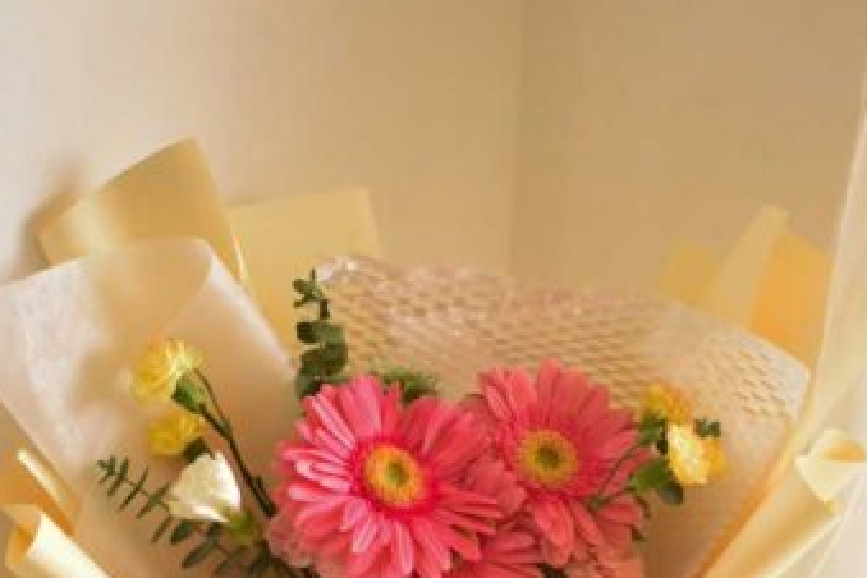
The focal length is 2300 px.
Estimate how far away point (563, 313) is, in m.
1.086
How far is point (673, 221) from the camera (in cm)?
127.9
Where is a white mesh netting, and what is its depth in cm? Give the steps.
Position in the image: (599, 349)
Edges: (333, 262), (778, 456)
Size in the image = √((778 − 333)² + (456 − 262)²) = 485 px
True size ≈ 22.9 cm
Depth = focal length × true size / size in the image = 2300 × 22.9 / 485 = 108.6 cm
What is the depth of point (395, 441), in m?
1.017
